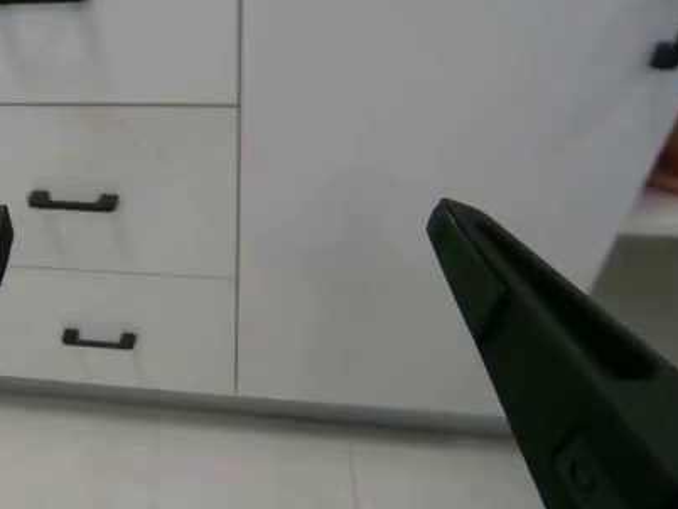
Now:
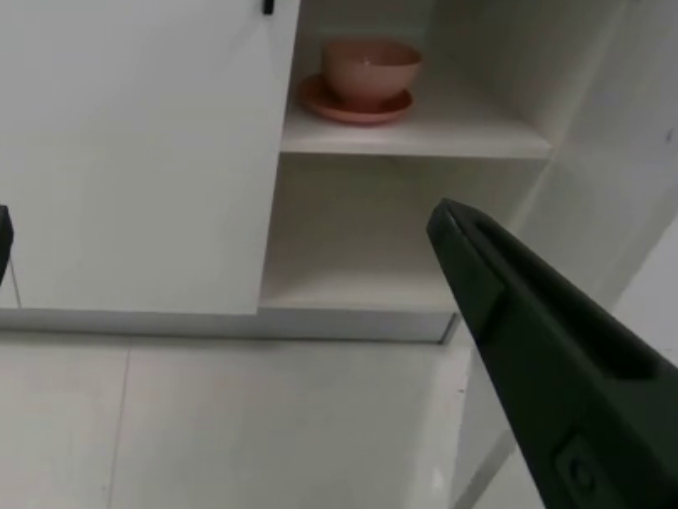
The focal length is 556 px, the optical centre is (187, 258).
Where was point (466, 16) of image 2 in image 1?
out of view
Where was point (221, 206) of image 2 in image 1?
hidden
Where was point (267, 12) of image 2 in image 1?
[662, 66]
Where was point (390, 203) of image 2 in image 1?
[665, 271]
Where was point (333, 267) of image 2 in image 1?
hidden
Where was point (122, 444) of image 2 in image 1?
out of view
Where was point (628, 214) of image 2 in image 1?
out of view
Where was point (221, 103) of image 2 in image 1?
[557, 178]
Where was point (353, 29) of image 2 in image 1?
hidden
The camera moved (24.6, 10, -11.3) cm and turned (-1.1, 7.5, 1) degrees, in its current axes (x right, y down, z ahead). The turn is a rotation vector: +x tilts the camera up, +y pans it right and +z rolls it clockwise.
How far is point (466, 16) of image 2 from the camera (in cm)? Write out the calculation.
In image 1: out of view, so can't triangulate
Depth ≈ 98.5 cm
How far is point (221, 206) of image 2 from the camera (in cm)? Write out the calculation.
In image 1: hidden, so can't triangulate
Depth ≈ 79.0 cm
